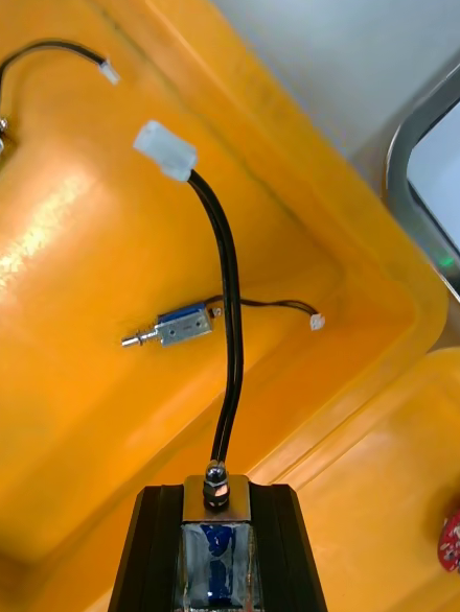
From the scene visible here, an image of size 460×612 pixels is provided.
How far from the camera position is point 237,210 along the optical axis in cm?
21.9

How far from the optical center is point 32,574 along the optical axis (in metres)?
0.282

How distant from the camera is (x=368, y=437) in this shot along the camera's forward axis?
28.6 centimetres

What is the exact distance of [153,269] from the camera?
22.4 cm

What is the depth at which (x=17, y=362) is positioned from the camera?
0.765 ft

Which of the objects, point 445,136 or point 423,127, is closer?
point 423,127

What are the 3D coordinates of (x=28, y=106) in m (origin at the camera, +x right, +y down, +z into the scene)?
(-0.094, -0.094, 0.188)

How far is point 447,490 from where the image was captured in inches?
12.37

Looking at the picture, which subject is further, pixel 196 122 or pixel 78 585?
pixel 78 585

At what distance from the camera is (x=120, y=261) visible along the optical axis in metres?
0.220

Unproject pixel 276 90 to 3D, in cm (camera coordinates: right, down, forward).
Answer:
(1.6, -7.4, 14.1)

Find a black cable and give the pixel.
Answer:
(233, 324)

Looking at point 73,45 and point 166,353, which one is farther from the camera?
point 166,353

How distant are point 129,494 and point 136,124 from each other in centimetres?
22.3

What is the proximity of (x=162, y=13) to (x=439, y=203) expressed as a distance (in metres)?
0.176

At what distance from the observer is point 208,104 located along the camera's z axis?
7.15 inches

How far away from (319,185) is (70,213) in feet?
0.417

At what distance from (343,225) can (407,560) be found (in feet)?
1.029
